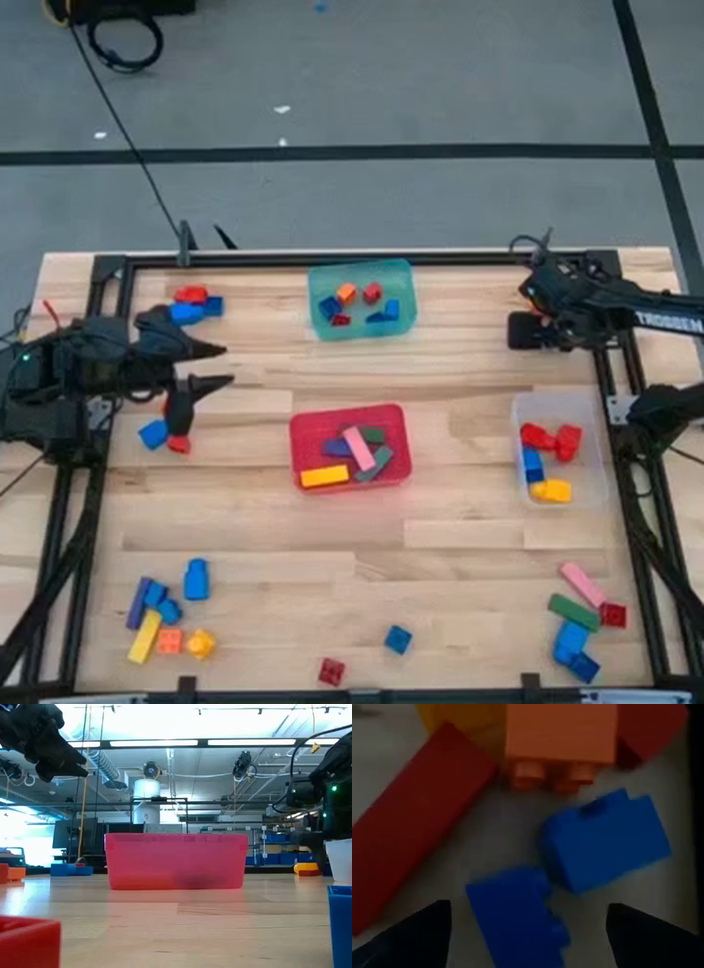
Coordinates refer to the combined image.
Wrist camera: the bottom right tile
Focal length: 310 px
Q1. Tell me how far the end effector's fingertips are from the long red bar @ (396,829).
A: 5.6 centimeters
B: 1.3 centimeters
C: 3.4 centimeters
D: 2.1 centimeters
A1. A

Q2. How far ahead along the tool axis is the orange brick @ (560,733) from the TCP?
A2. 0.7 centimeters

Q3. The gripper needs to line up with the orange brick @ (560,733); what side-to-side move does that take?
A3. right by 0.7 centimeters

